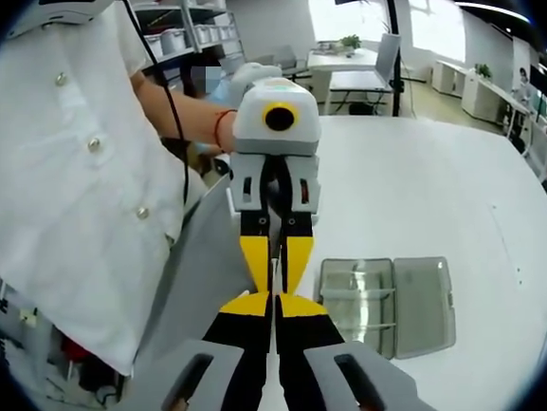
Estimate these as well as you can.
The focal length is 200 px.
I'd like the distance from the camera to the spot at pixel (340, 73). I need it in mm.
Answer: approximately 838 mm
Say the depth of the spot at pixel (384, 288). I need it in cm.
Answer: approximately 27.8 cm
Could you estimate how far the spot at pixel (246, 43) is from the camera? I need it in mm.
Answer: approximately 2657 mm
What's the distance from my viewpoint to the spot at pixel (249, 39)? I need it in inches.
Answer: approximately 103.3 in
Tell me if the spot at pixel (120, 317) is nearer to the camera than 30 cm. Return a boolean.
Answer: true
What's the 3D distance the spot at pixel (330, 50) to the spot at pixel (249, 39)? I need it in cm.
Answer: approximately 144.6 cm
